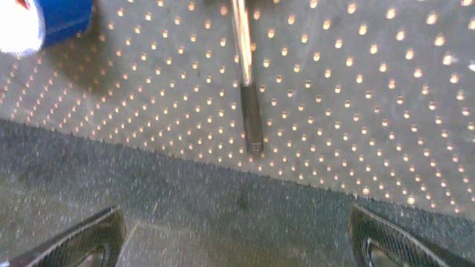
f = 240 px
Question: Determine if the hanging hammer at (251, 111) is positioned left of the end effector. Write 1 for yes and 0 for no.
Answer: 0

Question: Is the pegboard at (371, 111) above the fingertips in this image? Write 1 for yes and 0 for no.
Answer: 1.

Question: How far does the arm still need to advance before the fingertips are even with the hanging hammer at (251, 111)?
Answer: The hanging hammer at (251, 111) is 14.9 cm ahead.

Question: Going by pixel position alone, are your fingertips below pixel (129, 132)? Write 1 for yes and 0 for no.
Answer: 1.

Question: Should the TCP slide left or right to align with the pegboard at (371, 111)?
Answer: That's right.

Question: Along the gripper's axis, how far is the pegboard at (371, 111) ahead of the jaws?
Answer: Roughly 13.0 cm ahead of the tips.

